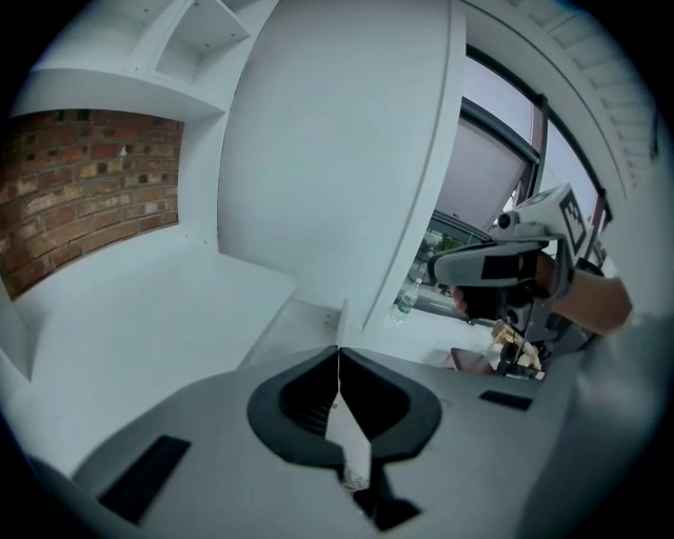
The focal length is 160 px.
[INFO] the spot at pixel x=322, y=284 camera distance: 91.0 centimetres
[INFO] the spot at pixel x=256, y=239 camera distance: 84.6 centimetres
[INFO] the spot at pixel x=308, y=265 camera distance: 87.3 centimetres
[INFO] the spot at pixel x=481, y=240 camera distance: 90.6 centimetres
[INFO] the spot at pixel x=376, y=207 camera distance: 70.9 centimetres
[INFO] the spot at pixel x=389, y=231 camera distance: 74.5 centimetres
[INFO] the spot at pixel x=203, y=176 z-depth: 41.0 centimetres
